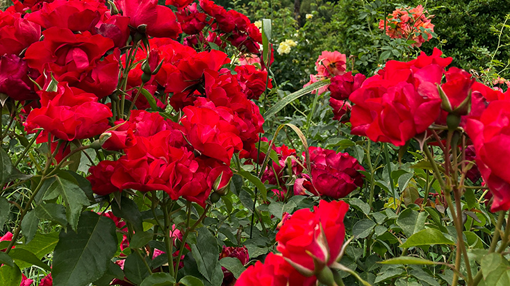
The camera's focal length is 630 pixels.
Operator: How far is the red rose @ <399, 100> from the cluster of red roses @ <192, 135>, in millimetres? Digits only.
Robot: 194
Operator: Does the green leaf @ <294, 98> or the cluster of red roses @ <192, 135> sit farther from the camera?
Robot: green leaf
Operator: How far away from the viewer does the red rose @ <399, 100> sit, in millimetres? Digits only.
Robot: 551
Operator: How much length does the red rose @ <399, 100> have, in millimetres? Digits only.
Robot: 107
